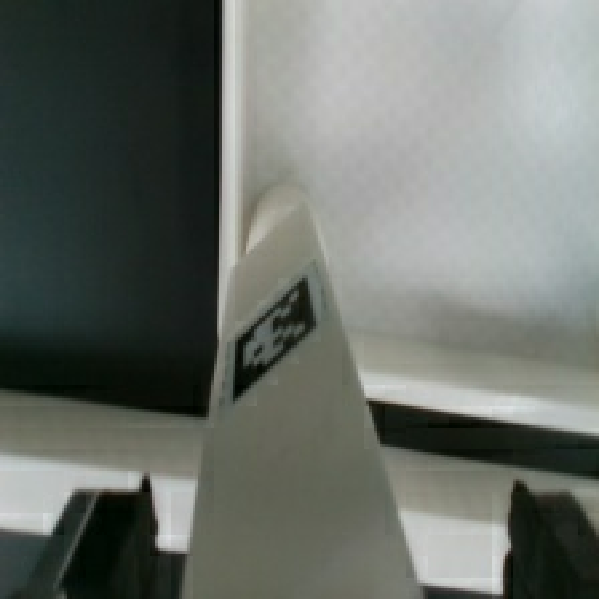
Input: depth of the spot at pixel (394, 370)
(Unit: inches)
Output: 7 inches
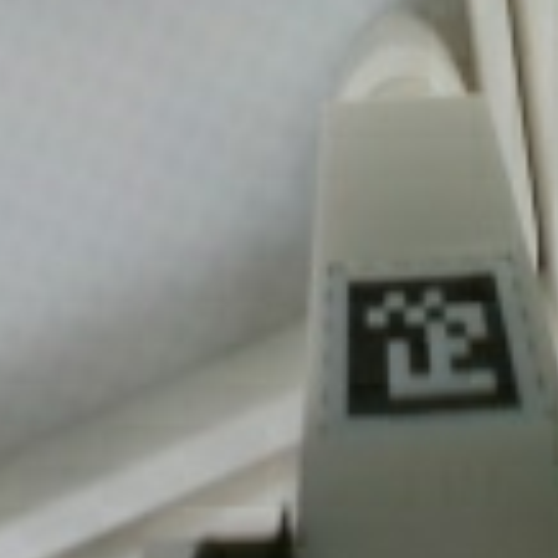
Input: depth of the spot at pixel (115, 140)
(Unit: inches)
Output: 8 inches
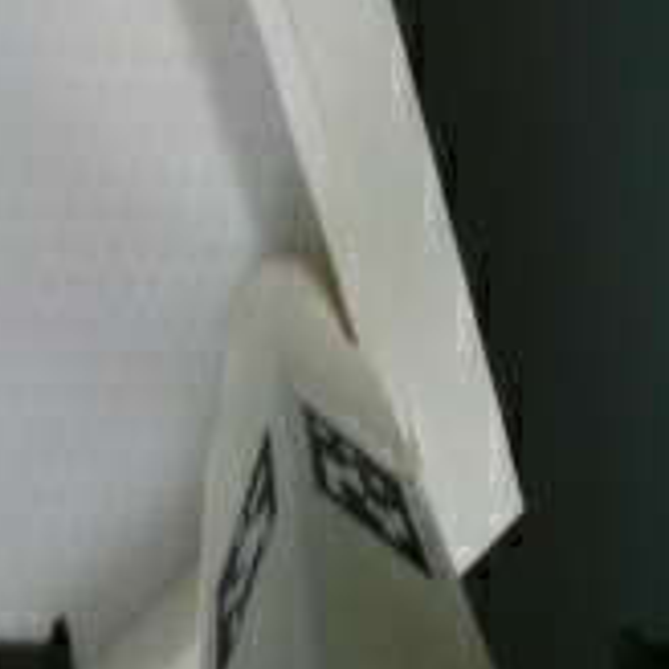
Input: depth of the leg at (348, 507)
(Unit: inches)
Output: 4 inches
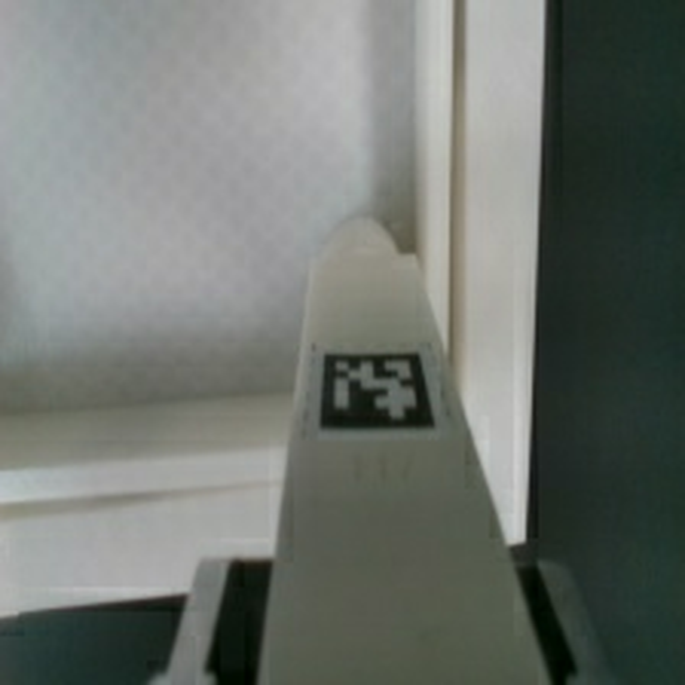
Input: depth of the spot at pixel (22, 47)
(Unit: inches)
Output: 6 inches
